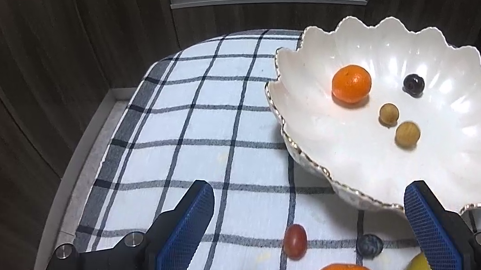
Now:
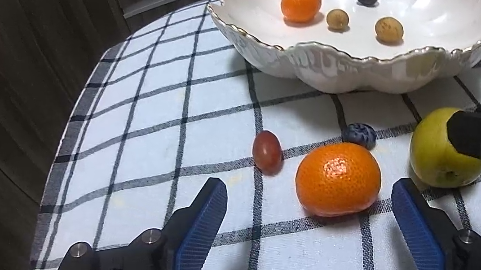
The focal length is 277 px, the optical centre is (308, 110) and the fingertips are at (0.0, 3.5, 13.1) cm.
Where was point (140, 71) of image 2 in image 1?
[185, 108]
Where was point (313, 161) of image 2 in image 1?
out of view
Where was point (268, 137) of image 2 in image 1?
[298, 230]
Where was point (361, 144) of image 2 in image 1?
[370, 256]
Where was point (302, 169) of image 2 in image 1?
out of view
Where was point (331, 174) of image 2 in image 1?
out of view
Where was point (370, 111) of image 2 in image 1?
[385, 221]
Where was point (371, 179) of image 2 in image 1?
out of view
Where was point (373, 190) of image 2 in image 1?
out of view
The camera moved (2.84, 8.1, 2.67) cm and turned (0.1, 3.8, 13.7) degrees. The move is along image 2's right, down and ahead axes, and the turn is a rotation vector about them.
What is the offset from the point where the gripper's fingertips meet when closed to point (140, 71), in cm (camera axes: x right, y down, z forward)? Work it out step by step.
Match in image 1: (185, 108)
Lens distortion: too large to triangulate
Depth by eye ≈ 27.2 cm
Right of the camera ≈ -19.2 cm
Down from the camera ≈ -4.5 cm
Offset = (right, down, depth) − fingertips = (-19.2, -4.5, 27.2) − (0.0, 3.5, 13.1) = (-19.2, -8.0, 14.1) cm
Between the fingers? no
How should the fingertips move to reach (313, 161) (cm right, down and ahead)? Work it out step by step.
Match in image 1: out of view, so can't triangulate
Depth by eye ≈ 13.3 cm
Right of the camera = (x − centre x) × depth ÷ focal length = (313 − 308) × 13.3 ÷ 277 = 0.2 cm
Down from the camera = (y − centre y) × depth ÷ focal length = (161 − 110) × 13.3 ÷ 277 = 2.4 cm
Offset = (right, down, depth) − fingertips = (0.2, 2.4, 13.3) − (0.0, 3.5, 13.1) = (0.2, -1.1, 0.2) cm
Between the fingers? yes
